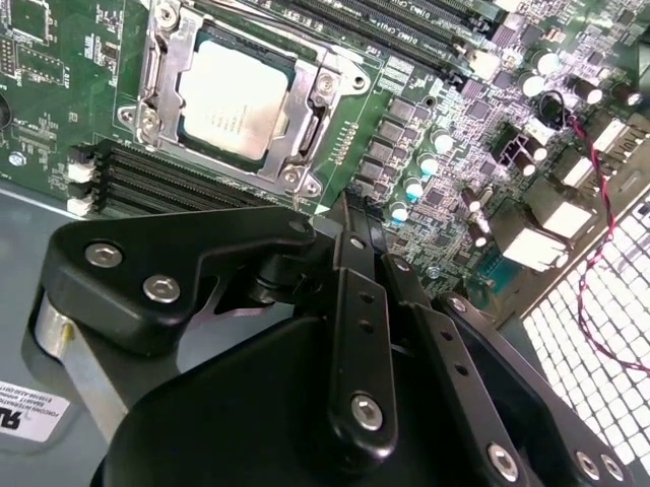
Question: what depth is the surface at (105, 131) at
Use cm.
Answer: 19.4 cm

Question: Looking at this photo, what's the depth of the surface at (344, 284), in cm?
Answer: 9.3 cm

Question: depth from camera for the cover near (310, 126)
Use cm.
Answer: 18.0 cm

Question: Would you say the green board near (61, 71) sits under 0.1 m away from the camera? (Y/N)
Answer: N

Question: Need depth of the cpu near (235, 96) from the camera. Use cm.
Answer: 17.3 cm

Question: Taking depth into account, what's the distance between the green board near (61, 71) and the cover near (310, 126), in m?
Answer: 0.115 m

